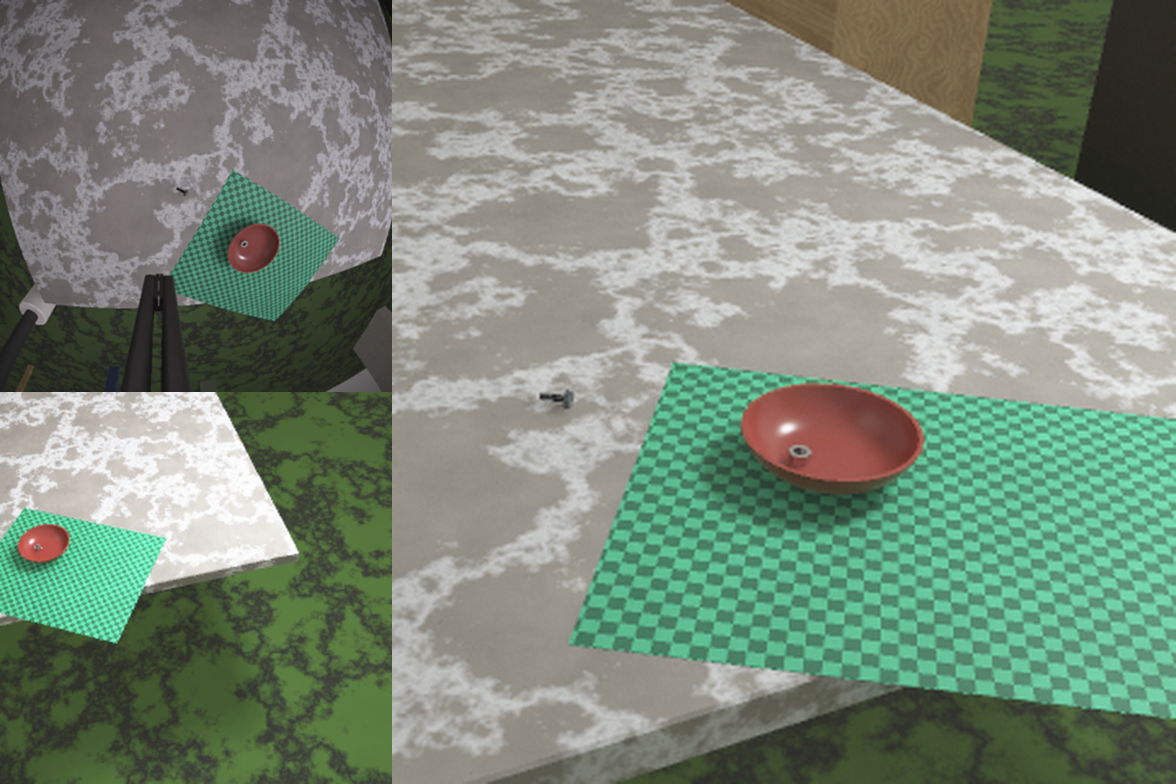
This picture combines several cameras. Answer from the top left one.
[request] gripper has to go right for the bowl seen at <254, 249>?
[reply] yes
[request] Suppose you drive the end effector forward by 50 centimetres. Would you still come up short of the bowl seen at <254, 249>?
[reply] no
